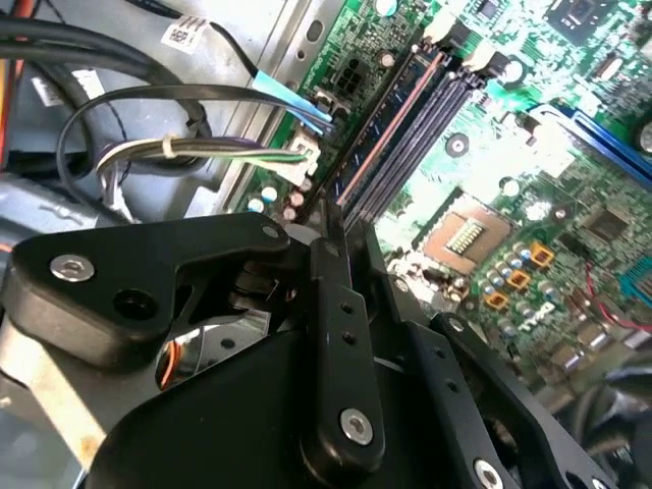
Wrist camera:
Of the spot at (121, 128) and the spot at (518, 318), the one in front from the camera's view is the spot at (121, 128).
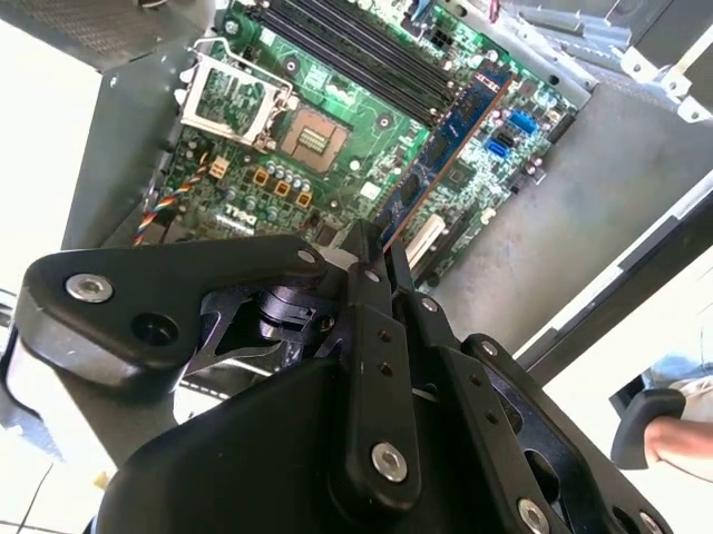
Of the spot at (700, 216) and the spot at (51, 394), the one in front from the camera's view is the spot at (51, 394).
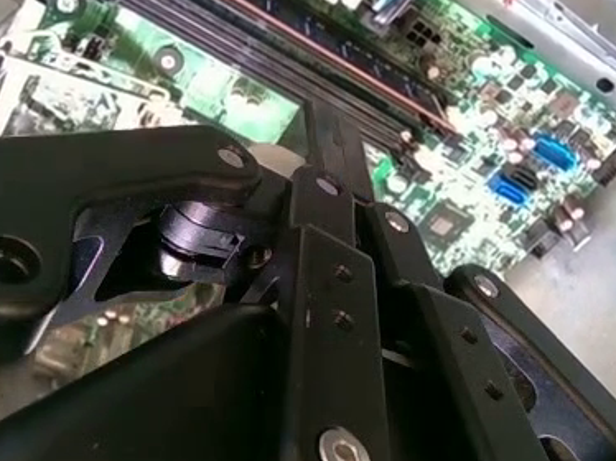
Of the spot at (582, 448) and the spot at (22, 321), the one in front from the camera's view is the spot at (22, 321).
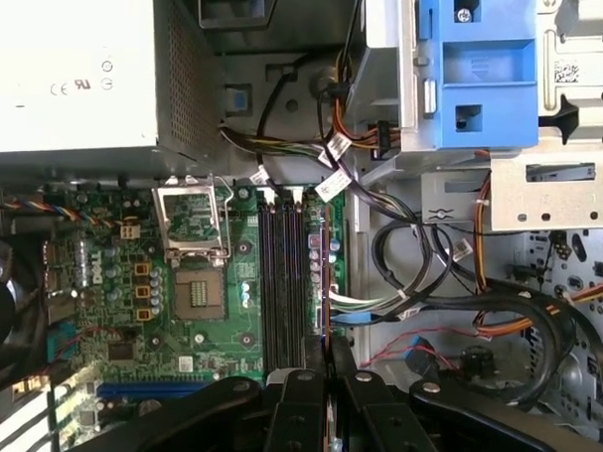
Of the spot at (531, 357) and the spot at (531, 155), the one in front from the camera's view is the spot at (531, 155).
